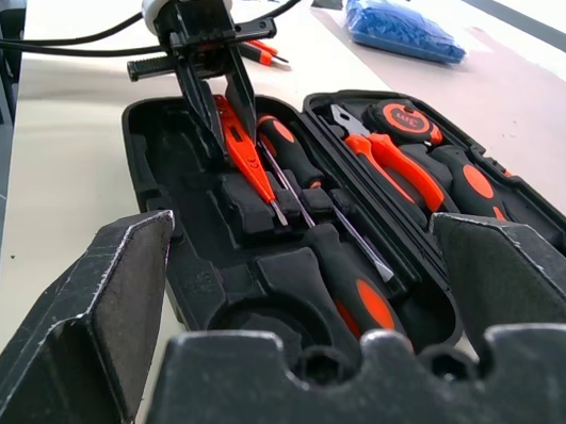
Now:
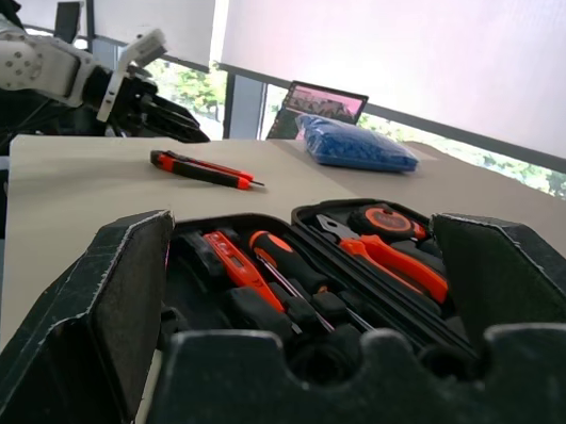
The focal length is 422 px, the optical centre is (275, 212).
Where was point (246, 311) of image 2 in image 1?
[233, 196]
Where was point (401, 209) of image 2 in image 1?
[425, 108]
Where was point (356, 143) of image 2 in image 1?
[400, 23]
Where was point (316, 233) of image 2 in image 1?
[323, 125]
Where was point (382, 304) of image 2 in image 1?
[369, 208]
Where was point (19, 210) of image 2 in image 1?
[32, 64]
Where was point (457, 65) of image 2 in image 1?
out of view
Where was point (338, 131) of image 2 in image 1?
[382, 7]
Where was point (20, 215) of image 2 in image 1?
[33, 70]
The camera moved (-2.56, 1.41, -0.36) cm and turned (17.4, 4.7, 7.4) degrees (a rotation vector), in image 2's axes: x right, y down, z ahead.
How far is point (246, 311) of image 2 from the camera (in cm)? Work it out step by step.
Same point in image 1: (233, 196)
Lens distortion: small
Without the rotation = (233, 196) rotated by (-17.4, -4.7, -7.4) degrees = (202, 335)
Shift in x = 202 - 246 = -44 px
Pixels from centre = 202 - 275 = -73 px
Depth = (focal length · move right - pixels from centre · move ahead) / shift = (422 · (-2.56) - (-73) · (-0.36)) / (-44) = (-1080.32 - 26.28) / (-44) = -1106.6 / (-44) = 25.1 cm
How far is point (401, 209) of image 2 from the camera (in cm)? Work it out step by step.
Same point in image 1: (425, 108)
Lens distortion: small
Without the rotation = (425, 108) rotated by (-17.4, -4.7, -7.4) degrees = (377, 224)
Shift in x = 377 - 401 = -24 px
Pixels from centre = 377 - 275 = 102 px
Depth = (focal length · move right - pixels from centre · move ahead) / shift = (422 · (-2.56) - 102 · (-0.36)) / (-24) = (-1080.32 - (-36.72)) / (-24) = -1043.6 / (-24) = 43.5 cm
